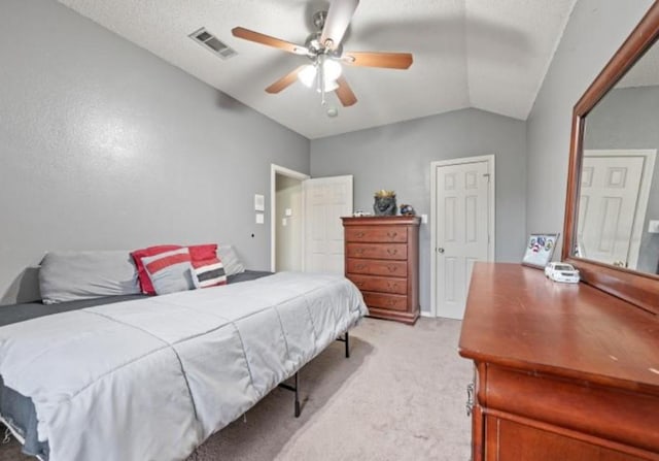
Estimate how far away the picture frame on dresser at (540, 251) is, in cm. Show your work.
Endpoints: (544, 233), (535, 267)
Real span ≈ 22.5 cm
Apparent span = √((544 - 535)² + (267 - 233)²) = 35 px
Focal length ≈ 280 px
Depth = focal length × real span / apparent span = 280 × 22.5 / 35 = 180.0 cm
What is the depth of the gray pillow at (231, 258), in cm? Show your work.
Endpoints: (224, 245), (236, 274)
Real span ≈ 32.4 cm
Apparent span = √((236 - 224)² + (274 - 245)²) = 31 px
Depth = focal length × real span / apparent span = 280 × 32.4 / 31 = 292.6 cm
